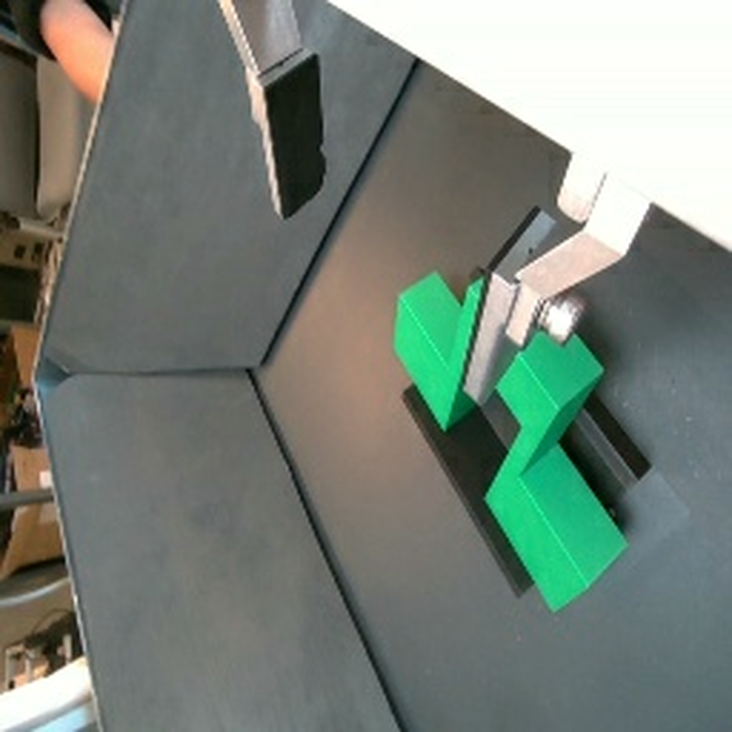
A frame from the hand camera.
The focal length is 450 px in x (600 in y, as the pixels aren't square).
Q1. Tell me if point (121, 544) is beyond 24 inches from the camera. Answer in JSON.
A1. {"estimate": false}

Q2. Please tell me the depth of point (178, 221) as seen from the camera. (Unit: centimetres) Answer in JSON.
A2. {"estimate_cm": 41.0}

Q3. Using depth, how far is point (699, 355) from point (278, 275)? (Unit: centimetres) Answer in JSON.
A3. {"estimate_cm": 32.1}

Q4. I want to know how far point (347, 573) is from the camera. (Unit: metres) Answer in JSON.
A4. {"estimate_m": 0.387}

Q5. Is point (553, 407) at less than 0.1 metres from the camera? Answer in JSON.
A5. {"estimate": false}

